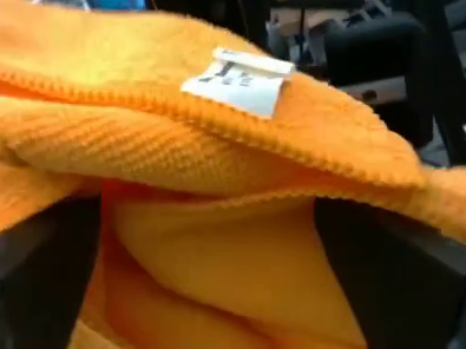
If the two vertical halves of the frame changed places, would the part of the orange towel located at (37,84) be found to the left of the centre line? no
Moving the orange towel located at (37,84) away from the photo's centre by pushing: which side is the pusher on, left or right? right
